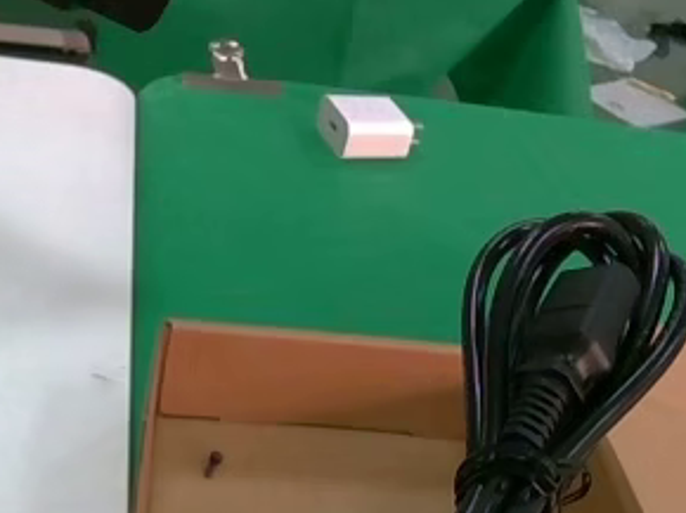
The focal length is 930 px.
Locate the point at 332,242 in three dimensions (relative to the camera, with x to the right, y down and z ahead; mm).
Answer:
(-6, -8, 550)

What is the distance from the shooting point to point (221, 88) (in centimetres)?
68.2

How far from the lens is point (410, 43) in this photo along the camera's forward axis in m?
1.230

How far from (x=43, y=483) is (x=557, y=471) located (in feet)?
0.886

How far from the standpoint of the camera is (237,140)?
625 millimetres

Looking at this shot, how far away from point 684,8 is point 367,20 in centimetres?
315.9

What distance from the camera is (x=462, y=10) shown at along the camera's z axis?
1223 millimetres

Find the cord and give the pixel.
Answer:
(566, 329)

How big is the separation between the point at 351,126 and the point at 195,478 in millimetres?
307

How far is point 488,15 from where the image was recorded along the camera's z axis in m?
1.236

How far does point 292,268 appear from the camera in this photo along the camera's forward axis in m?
0.520

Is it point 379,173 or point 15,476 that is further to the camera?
point 379,173

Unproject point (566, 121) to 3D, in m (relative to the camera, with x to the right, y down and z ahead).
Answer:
(0.186, -0.112, 0.766)

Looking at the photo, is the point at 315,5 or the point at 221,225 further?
the point at 315,5

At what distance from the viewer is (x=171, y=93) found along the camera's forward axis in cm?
66.0

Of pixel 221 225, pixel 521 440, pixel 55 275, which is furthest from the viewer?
pixel 221 225

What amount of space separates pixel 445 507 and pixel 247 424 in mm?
94

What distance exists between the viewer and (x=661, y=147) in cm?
76.6
